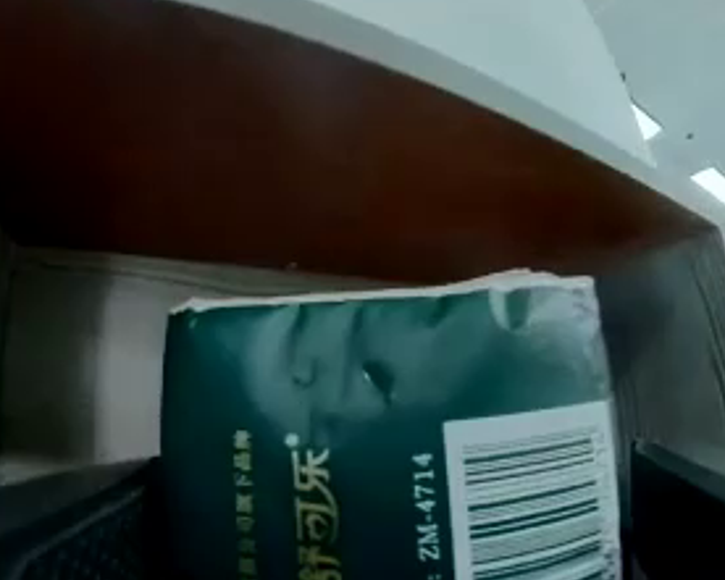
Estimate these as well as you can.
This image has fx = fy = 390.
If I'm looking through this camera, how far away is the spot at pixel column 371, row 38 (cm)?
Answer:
7.3 cm
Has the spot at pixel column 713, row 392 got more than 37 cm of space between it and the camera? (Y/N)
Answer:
N
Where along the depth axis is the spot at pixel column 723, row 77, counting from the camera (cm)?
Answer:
174.5 cm
